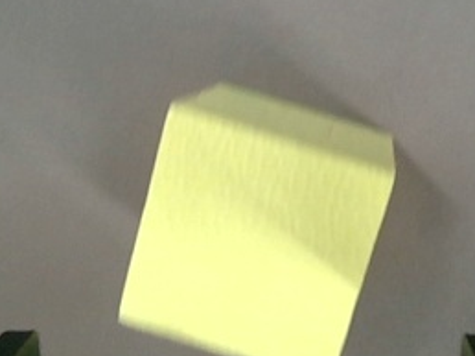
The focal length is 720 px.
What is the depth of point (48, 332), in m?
0.264
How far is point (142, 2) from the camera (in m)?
0.245
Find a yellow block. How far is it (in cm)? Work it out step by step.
Position in the image: (271, 189)
Edges: (148, 196), (366, 263)
Size in the image = sqrt((366 - 148)^2 + (263 - 196)^2) = 228 px
Actual size: about 5.9 cm
Distance from the camera = focal length * actual size / size in the image = 720 * 5.9 / 228 = 18.6 cm
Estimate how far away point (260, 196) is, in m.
0.184
